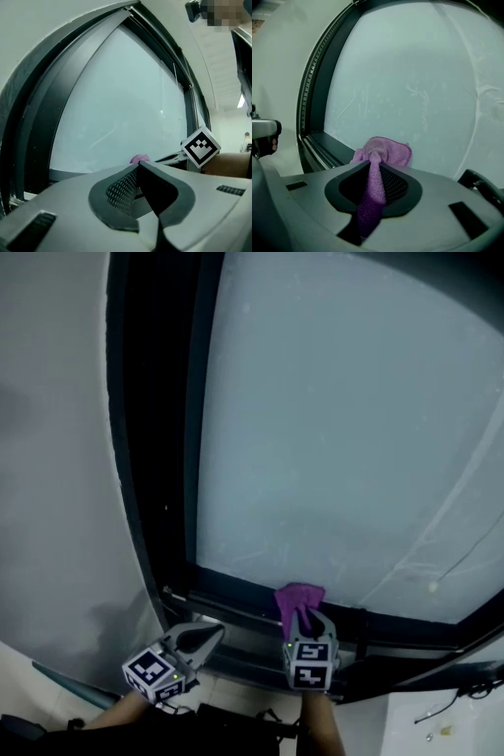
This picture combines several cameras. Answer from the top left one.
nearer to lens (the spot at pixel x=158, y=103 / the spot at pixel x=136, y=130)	The spot at pixel x=136, y=130
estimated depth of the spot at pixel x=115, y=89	0.27 m
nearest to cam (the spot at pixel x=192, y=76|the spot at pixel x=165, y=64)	The spot at pixel x=165, y=64
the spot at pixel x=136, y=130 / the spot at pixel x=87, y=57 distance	0.27 m
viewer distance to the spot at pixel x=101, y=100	0.24 m
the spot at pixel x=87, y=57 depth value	0.20 m
